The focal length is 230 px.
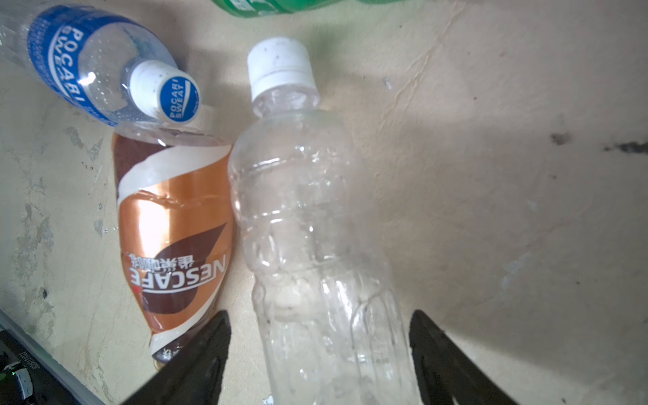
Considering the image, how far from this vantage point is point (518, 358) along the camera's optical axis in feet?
0.345

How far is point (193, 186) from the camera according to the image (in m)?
0.110

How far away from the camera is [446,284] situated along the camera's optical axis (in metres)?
0.115

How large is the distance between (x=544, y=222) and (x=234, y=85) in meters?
0.186

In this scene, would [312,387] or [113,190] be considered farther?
[113,190]

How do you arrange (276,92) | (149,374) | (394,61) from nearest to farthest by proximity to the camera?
(276,92) → (394,61) → (149,374)

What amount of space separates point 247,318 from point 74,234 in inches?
9.18

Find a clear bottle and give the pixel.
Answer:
(316, 228)

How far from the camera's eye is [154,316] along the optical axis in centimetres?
12.8

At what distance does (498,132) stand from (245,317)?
0.182m

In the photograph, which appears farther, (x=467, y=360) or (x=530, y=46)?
(x=530, y=46)

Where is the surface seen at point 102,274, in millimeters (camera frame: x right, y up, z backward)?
(-218, -70, -228)

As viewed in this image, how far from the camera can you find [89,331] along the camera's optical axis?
0.243 m

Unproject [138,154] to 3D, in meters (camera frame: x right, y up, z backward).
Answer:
(-0.079, 0.019, -0.100)

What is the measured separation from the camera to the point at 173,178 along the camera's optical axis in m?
0.104

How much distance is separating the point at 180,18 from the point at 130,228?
155 mm

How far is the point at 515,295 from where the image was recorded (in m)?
0.104

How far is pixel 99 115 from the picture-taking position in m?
0.138
